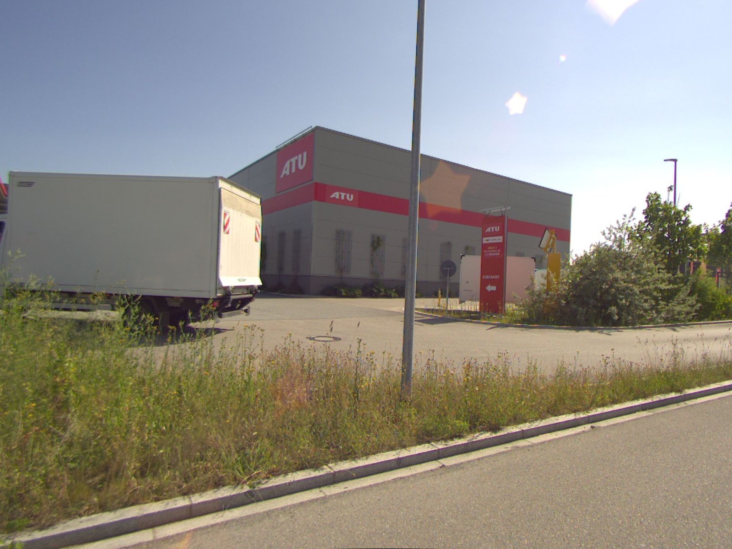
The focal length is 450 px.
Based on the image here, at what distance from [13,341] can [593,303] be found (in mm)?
14725

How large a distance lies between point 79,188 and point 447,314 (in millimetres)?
10666

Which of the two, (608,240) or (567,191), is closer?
(608,240)

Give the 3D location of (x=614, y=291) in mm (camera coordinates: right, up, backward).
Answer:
(8157, -537, -14393)

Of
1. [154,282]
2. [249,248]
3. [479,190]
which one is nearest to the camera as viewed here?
[154,282]

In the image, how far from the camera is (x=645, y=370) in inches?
250

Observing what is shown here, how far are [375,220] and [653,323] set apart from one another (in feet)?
55.6

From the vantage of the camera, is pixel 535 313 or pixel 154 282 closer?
pixel 154 282

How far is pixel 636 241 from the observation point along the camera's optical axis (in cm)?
1610

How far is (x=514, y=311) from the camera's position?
15.4 metres

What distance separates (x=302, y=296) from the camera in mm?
22860

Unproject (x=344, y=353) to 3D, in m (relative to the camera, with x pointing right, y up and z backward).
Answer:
(-0.40, -1.42, -8.43)

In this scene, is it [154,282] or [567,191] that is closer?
[154,282]

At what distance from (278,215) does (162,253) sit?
2068 centimetres

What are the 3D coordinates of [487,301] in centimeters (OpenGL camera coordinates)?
(450, -96, -1639)

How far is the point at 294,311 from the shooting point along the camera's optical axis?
1499 cm

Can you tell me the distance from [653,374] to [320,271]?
68.5 feet

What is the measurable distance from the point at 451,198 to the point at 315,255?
11400 millimetres

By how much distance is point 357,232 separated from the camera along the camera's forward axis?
27265mm

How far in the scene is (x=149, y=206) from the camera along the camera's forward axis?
928 cm

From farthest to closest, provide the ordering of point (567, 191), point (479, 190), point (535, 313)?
point (567, 191) > point (479, 190) > point (535, 313)

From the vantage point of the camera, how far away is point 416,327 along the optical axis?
1213 centimetres

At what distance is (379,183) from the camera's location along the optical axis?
1107 inches
